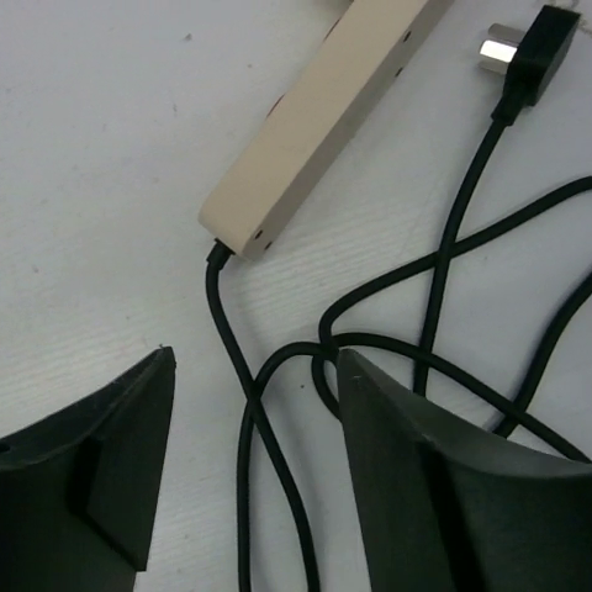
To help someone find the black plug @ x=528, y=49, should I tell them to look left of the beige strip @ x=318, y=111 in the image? no
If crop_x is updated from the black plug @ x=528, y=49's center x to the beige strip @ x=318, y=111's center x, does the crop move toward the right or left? left
